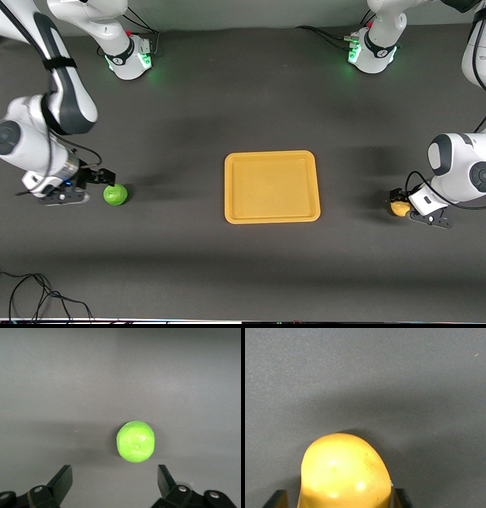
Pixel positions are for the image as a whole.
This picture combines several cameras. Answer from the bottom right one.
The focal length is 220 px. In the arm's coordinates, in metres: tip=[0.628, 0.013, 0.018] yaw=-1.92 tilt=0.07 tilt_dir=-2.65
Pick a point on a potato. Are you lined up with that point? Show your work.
Potato: pixel (343, 494)
Where the gripper would land: (341, 506)
Error right in the image ≈ 0.002 m
Error up in the image ≈ 0.025 m
Image right, in the arm's axes = (cos(yaw), sin(yaw)) = (cos(-1.92), sin(-1.92)) = (-0.342, -0.940)
Image up, in the arm's axes = (-sin(yaw), cos(yaw)) = (0.940, -0.342)
Move = error right * image right + error up * image up = 0.002 * (-0.342, -0.940) + 0.025 * (0.940, -0.342) = (0.023, -0.010) m
Goal = tip + move = (0.628, 0.013) + (0.023, -0.010) = (0.651, 0.003) m
Distance to move = sqrt(0.023^2 + (-0.010)^2) = 0.025 m
Lined up (within 0.02 m)? 0.025 >= 0.02, so no
